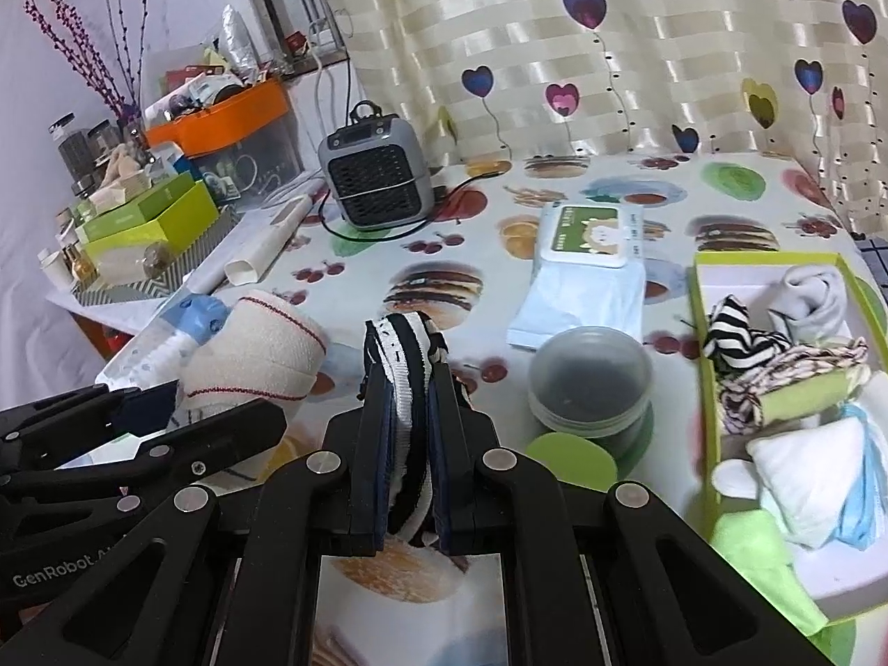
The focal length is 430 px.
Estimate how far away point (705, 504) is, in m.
0.164
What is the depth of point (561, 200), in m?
0.477
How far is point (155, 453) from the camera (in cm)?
10.5
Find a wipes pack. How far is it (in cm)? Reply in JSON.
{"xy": [590, 275], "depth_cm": 26.3}
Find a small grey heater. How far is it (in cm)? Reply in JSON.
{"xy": [377, 174], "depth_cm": 48.2}
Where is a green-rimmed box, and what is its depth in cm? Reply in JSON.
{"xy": [733, 275], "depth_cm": 27.1}
